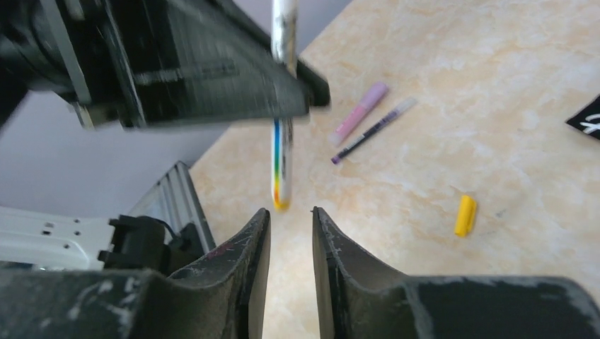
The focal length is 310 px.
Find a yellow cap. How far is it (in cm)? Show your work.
Position in the image: (465, 215)
Edge pixels: (462, 236), (470, 196)
Span in pixels = √((470 - 462)² + (236 - 196)²) = 41 px
True span ≈ 4.3 cm
Distance = focal length · true span / span in pixels = 310 · 4.3 / 41 = 32.5 cm
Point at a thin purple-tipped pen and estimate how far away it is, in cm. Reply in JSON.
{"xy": [373, 129], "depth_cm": 43.0}
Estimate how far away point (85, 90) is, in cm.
13.2
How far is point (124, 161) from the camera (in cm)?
66.4
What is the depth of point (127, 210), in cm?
72.7
